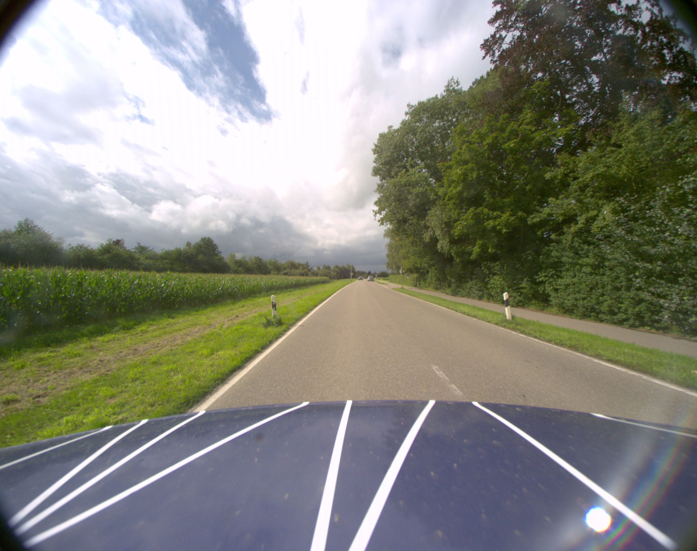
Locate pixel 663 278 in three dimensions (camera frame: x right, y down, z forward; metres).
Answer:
(10.15, 0.01, 7.93)

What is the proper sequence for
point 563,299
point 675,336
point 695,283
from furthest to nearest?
1. point 563,299
2. point 675,336
3. point 695,283

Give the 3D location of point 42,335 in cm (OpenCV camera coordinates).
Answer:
(-862, 161, 687)

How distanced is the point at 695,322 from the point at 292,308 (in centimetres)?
1460

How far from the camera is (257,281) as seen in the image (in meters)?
23.9

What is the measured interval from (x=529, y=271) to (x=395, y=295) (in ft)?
31.6

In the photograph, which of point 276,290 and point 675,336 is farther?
point 276,290

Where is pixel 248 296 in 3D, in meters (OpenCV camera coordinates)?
(-8.22, 1.49, 19.79)

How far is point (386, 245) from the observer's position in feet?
234

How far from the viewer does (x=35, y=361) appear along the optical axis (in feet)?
17.8

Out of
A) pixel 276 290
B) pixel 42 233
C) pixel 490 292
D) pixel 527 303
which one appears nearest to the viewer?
pixel 527 303

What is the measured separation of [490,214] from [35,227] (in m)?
77.0

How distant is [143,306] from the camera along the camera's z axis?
1020 centimetres

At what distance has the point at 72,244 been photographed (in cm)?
5398

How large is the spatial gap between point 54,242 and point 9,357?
64.7m

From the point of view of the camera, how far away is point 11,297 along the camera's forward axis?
632 centimetres

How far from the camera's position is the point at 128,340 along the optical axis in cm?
708

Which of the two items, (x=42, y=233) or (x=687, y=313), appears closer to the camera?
(x=687, y=313)

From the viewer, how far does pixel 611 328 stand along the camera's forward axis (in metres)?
9.15

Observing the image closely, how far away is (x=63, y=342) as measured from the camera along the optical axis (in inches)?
251

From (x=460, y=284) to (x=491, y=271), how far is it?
541cm

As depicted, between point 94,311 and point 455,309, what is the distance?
14.3 m

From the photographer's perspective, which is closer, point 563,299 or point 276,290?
point 563,299
